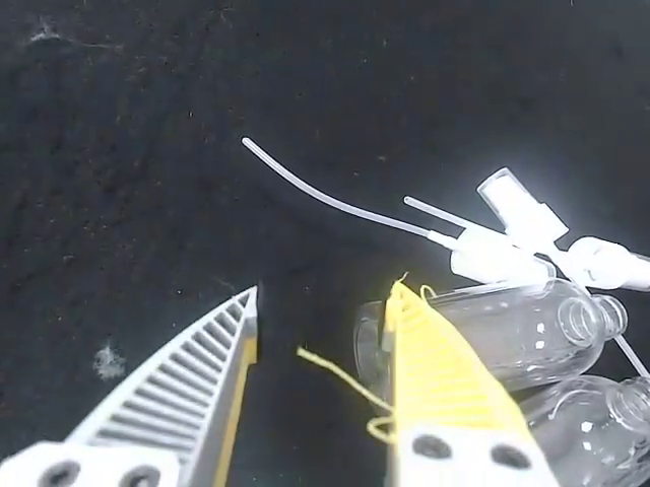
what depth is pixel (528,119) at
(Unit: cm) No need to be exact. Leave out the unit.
26

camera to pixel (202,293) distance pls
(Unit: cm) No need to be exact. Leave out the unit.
19

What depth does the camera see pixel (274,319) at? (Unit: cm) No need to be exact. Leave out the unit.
19

